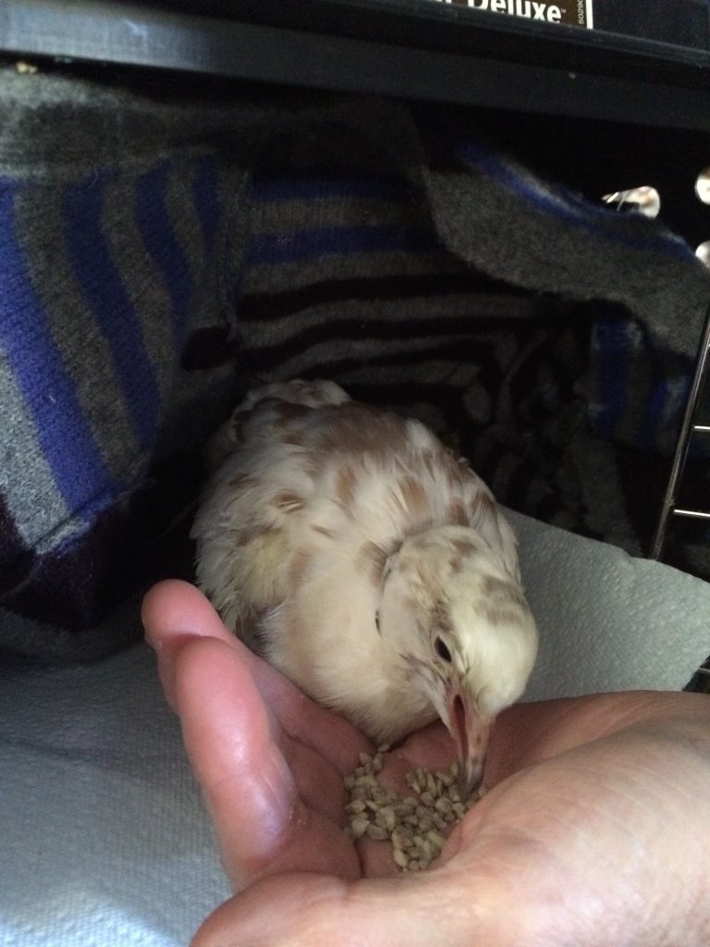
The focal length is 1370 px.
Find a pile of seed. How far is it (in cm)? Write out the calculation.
Position in the image: (404, 812)
Edges: (346, 791), (452, 826)
Size in the image = sqrt((452 - 346)^2 + (826 - 791)^2) = 112 px
True size: about 3.2 cm
Depth = focal length * true size / size in the image = 1370 * 3.2 / 112 = 39.1 cm
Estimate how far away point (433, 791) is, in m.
0.407
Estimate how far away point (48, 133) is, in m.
0.347
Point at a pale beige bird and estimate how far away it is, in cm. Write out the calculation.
Position in the image: (365, 565)
Edges: (235, 412), (496, 713)
Size in the image = sqrt((496 - 235)^2 + (713 - 412)^2) = 398 px
True size: about 12.5 cm
Depth = focal length * true size / size in the image = 1370 * 12.5 / 398 = 43.0 cm
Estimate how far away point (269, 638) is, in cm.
42.7
